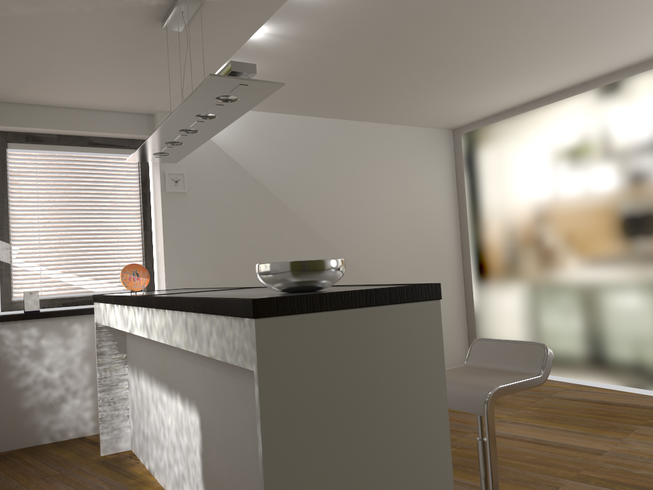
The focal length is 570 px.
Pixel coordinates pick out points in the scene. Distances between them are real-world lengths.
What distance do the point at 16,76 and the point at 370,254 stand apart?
3522 mm

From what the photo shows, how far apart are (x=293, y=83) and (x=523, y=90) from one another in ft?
7.16

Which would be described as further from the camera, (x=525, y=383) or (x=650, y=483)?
(x=650, y=483)

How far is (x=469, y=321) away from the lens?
21.3ft

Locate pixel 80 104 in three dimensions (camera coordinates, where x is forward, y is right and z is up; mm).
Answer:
(4585, -1998, 1135)

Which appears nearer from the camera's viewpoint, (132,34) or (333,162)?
(132,34)

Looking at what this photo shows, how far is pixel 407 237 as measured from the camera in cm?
617

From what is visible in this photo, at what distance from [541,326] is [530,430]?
1850mm

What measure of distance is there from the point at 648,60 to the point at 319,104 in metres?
2.78

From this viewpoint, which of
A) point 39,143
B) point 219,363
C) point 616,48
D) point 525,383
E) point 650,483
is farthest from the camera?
point 39,143

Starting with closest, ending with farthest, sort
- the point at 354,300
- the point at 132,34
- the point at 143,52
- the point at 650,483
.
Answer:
the point at 354,300 → the point at 650,483 → the point at 132,34 → the point at 143,52

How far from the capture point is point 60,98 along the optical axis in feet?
14.4

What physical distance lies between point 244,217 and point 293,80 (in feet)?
4.42

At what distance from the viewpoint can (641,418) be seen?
4.07m

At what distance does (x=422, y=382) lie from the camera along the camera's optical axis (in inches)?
70.1

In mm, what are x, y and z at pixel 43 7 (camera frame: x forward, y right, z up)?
(2968, -1488, 1243)

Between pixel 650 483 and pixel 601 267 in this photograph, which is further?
pixel 601 267

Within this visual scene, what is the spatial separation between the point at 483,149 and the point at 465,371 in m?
4.28

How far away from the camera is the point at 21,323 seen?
4361mm

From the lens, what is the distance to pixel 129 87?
424 centimetres

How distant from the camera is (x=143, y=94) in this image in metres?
4.43

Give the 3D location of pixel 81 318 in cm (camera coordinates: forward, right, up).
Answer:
(458, -198, -60)

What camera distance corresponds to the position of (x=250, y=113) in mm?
5338
